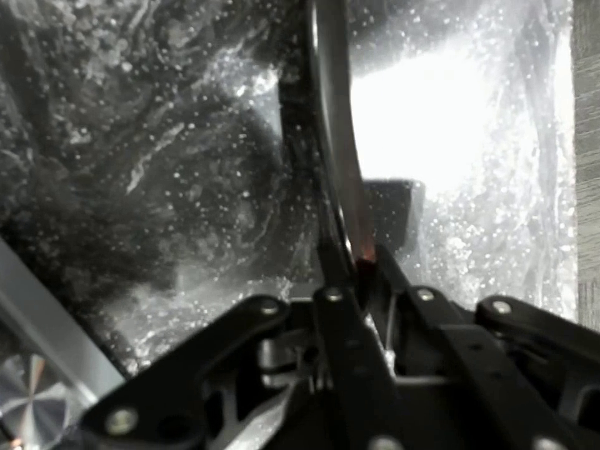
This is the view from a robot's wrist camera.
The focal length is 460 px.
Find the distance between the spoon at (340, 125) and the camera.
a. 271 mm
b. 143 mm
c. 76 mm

b. 143 mm

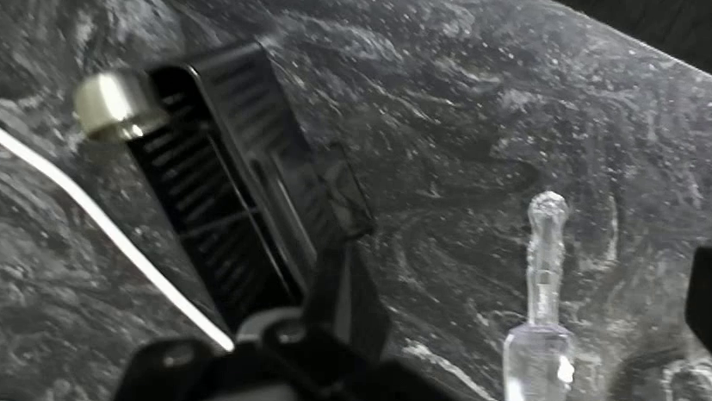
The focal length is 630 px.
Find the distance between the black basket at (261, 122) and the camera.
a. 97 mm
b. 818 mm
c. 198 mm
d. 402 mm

d. 402 mm

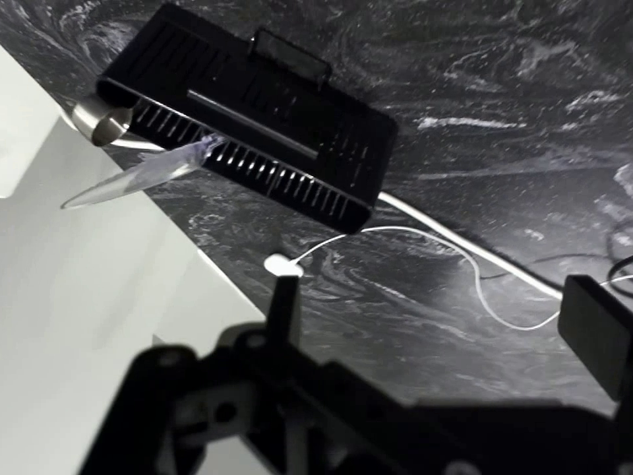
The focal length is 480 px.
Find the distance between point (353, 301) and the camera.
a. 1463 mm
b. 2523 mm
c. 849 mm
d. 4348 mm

c. 849 mm

